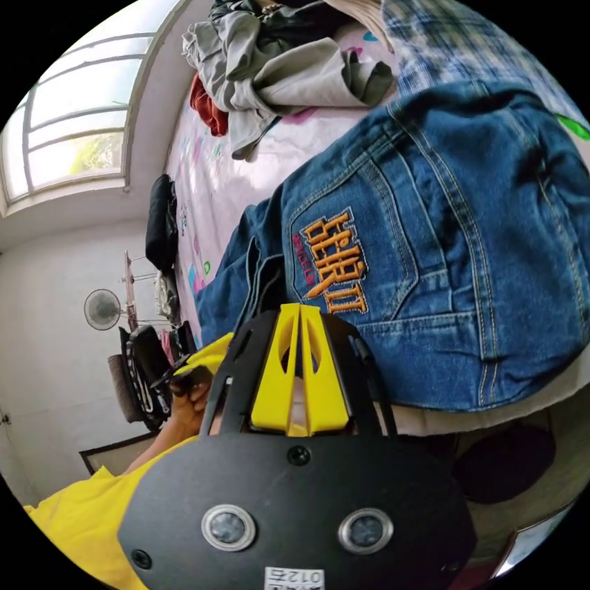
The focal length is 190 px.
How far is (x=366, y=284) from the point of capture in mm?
208

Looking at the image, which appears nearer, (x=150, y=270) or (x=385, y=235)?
(x=385, y=235)

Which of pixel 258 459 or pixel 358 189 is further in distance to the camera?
pixel 358 189

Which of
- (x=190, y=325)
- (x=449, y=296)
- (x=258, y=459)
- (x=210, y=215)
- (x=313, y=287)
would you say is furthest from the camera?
(x=190, y=325)

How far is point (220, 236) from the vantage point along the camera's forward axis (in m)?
0.556

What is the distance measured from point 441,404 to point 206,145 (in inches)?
39.82

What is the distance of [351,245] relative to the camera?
0.696ft

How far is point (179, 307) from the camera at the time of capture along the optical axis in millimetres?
1460

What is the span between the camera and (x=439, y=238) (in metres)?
0.136

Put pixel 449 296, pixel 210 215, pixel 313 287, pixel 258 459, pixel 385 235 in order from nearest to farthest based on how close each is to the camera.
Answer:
pixel 258 459 < pixel 449 296 < pixel 385 235 < pixel 313 287 < pixel 210 215

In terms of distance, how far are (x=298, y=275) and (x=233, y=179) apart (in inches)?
14.86

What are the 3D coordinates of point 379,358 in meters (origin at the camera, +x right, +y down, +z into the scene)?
(0.091, 0.067, 0.190)

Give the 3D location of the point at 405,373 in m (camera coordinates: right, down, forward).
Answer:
(0.106, 0.074, 0.160)

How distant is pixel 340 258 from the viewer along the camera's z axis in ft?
0.735

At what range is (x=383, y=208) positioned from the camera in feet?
0.586

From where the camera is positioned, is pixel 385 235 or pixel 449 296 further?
pixel 385 235

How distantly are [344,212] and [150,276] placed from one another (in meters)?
2.366

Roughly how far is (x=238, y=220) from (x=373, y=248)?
37.7cm

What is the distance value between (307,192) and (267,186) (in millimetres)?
154

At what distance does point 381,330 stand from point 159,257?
1548mm

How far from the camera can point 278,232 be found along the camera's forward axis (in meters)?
0.326

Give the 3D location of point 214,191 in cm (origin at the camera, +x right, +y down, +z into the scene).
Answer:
(-26.9, -35.3, 57.3)

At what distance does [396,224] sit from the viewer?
169 millimetres
